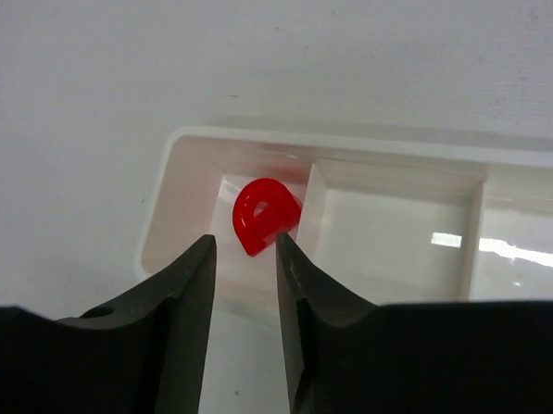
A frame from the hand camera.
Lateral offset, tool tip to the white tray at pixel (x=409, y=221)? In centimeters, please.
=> right 9.5 centimeters
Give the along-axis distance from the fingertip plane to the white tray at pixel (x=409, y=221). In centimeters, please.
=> about 4.5 centimeters
